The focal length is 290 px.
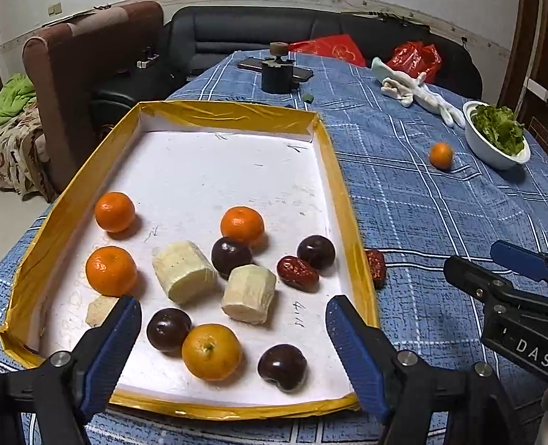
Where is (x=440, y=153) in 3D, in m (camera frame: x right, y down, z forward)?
(0.227, -0.090, 0.339)

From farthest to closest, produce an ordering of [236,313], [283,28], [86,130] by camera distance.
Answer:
[283,28]
[86,130]
[236,313]

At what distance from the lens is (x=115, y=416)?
122 millimetres

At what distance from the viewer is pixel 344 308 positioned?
0.348 feet

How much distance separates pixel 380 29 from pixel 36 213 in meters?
2.129

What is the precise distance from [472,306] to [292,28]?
1.498m

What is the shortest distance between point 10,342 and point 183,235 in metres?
0.159

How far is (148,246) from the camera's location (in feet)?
0.711

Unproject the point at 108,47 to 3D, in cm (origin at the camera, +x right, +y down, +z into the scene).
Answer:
(-77.9, -86.7, 106.0)

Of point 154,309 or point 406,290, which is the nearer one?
point 154,309

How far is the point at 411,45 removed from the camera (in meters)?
0.987

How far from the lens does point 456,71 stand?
47.72 inches

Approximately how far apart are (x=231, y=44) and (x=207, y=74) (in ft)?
3.432

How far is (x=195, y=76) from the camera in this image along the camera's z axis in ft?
4.303

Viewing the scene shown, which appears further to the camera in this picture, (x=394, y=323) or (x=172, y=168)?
(x=172, y=168)

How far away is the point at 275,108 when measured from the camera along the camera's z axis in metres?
0.331

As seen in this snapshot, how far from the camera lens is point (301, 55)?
0.662 metres

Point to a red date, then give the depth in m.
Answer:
[298, 274], 0.198 m

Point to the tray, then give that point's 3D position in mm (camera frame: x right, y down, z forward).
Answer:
[345,207], at (56, -12, 224)
